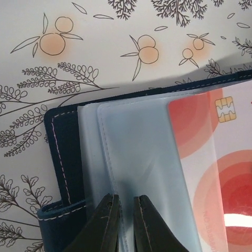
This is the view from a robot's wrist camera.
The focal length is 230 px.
The stitched cover seen at 60,152 lies at roughly 10.4 cm from the camera.
In this image, the depth of the red blot seen at 244,191 is roughly 11.0 cm.
The distance between the lens and the point at 11,200 is 9.9 cm.
The picture puts the point at 224,39 at a depth of 12.9 cm.
Along the camera's viewing axis, the point at 215,146 is 10.8 cm out.
The estimated depth of the point at 201,192 from the camera is 10.7 cm.
The point at 197,235 has a depth from the camera of 10.7 cm.
Ranking the point at 194,75 and the point at 27,55 by depth, the farther comes out as the point at 194,75.
